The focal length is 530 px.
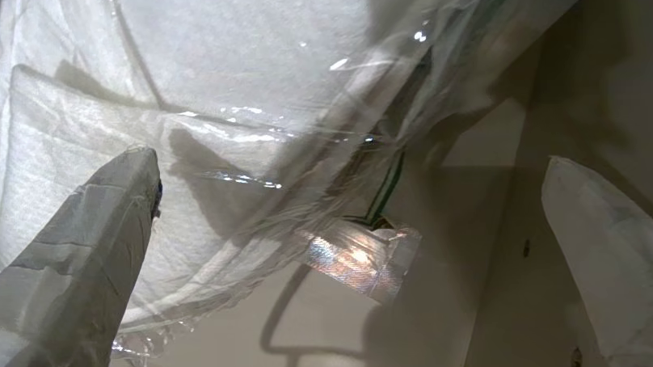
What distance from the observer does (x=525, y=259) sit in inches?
8.74

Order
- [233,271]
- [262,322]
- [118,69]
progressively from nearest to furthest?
[118,69] → [233,271] → [262,322]

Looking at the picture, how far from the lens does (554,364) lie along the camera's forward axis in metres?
0.18

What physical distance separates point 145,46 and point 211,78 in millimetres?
19

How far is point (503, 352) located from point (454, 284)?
0.05 m

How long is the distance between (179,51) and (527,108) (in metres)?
0.16

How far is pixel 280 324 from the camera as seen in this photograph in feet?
0.98

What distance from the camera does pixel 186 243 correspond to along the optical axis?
0.17 metres

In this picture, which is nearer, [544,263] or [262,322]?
[544,263]

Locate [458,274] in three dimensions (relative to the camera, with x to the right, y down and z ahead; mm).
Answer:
(67, 47, 270)

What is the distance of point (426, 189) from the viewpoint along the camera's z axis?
0.25 meters

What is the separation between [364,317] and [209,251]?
14.2cm

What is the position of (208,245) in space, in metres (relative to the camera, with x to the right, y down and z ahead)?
(-0.039, 0.020, 0.169)

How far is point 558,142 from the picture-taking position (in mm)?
196

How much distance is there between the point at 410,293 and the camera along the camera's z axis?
0.907 feet

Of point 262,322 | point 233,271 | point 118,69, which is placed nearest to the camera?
point 118,69

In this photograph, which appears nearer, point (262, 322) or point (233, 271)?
point (233, 271)

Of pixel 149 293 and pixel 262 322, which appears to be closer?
pixel 149 293

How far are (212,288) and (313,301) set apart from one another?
11.2 cm

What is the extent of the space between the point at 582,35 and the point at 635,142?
0.187 feet

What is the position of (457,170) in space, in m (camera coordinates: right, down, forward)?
(0.059, -0.006, 0.243)

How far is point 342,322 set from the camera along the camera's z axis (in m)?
0.29

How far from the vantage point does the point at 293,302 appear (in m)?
0.29
